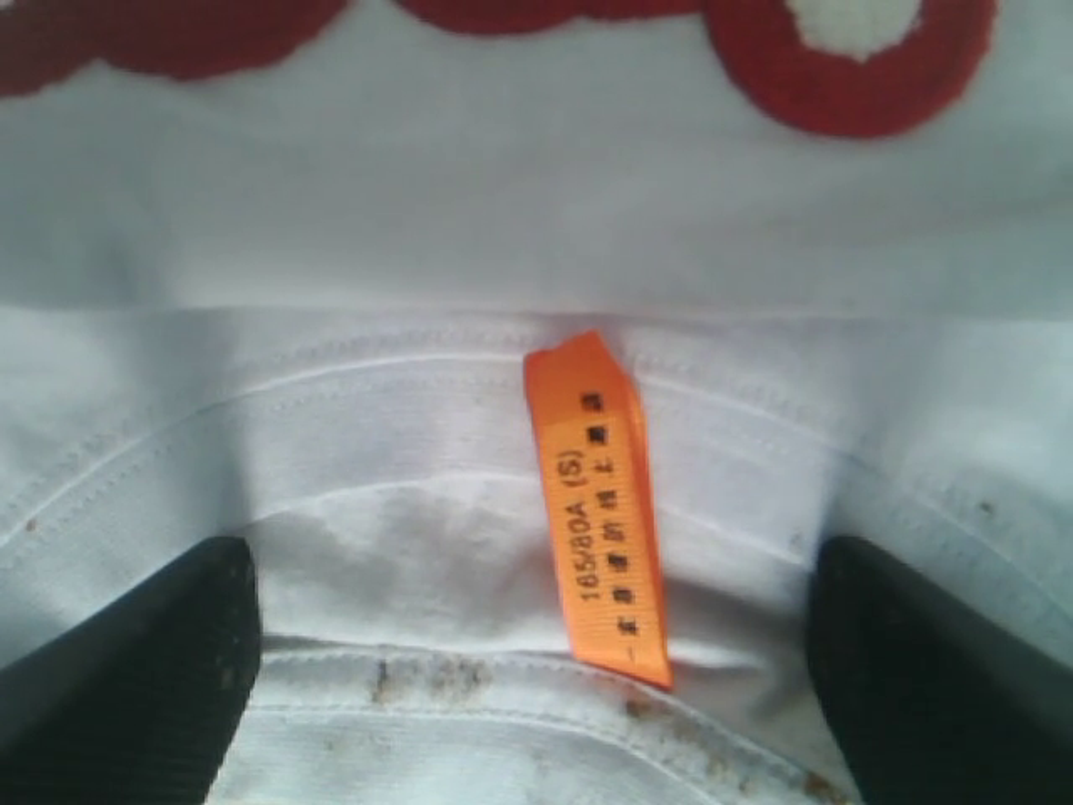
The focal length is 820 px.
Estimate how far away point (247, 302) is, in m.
0.115
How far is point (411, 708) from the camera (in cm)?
12.2
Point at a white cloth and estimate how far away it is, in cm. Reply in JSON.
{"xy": [359, 443], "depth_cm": 11.7}
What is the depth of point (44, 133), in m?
0.112
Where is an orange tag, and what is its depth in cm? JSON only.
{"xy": [587, 411], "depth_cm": 10.4}
